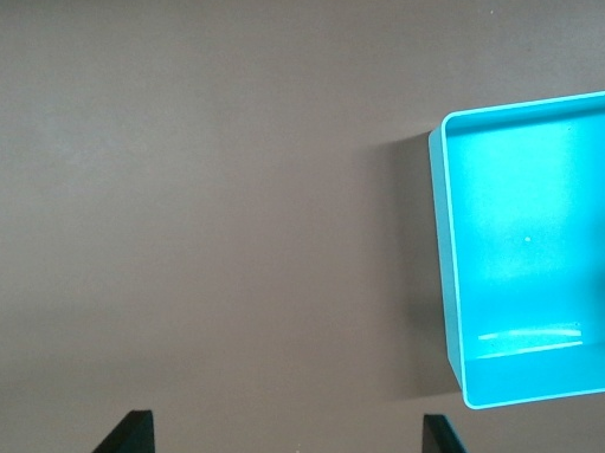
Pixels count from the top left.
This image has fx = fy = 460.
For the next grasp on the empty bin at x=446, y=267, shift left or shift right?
right

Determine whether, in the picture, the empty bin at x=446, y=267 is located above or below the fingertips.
above

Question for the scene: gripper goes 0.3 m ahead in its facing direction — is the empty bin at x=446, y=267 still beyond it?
yes

